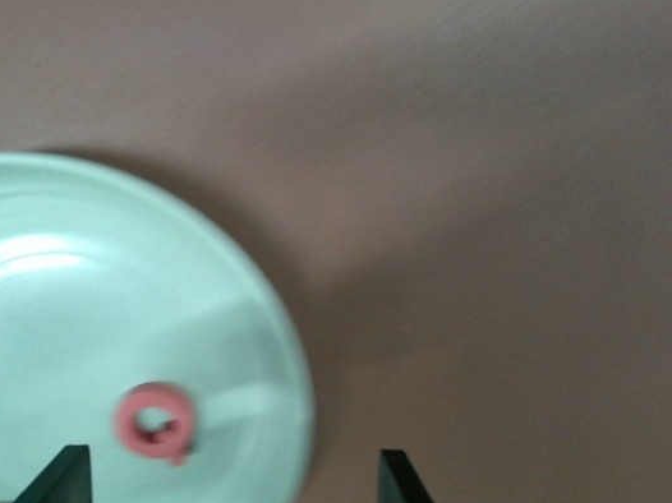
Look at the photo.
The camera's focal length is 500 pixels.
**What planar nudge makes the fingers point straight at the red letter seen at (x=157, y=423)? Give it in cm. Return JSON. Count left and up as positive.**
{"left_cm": 4, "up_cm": 0}

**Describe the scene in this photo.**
A pale mint-green plate is partly visible on the left, with a small pinkish-red ring-shaped piece on it that looks like a letter Q. The plate sits on a plain brownish surface with soft shadows, and the tips of two dark gripper fingers show at the bottom edge. The picture is slightly blurry.

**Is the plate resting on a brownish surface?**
Yes, it is.

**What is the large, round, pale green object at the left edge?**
It is a plate, only partly in view.

